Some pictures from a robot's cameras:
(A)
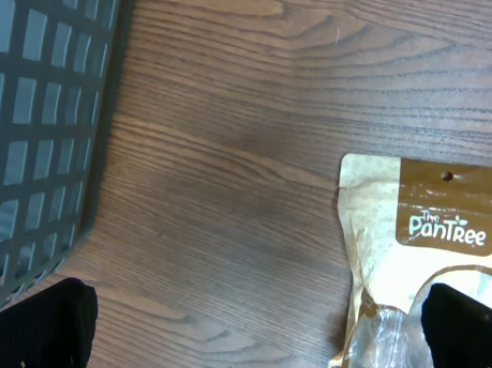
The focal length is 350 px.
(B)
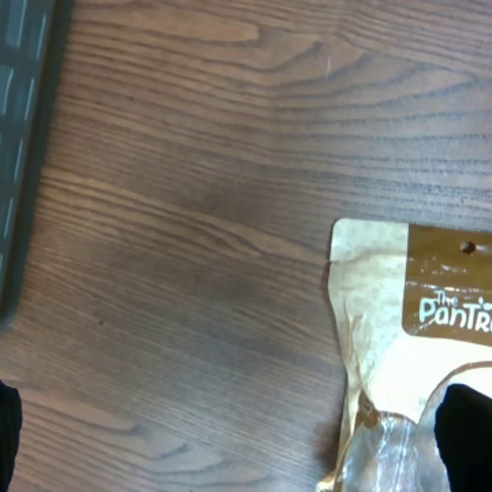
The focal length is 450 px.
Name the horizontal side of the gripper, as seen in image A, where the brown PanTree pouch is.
right
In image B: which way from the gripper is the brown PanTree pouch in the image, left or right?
right
